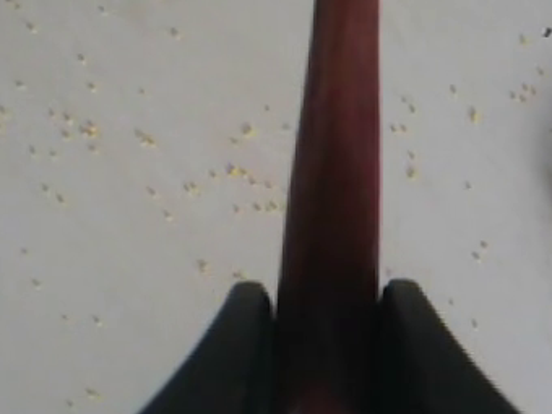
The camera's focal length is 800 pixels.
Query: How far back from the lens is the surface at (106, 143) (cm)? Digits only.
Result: 25.3
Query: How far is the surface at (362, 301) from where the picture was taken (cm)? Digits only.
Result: 10.8
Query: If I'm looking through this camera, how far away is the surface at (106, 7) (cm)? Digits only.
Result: 23.7
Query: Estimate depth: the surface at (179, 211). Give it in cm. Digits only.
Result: 26.2
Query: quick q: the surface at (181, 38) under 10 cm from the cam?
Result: No
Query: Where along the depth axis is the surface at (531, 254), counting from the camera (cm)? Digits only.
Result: 26.8
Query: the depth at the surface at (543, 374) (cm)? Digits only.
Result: 28.6
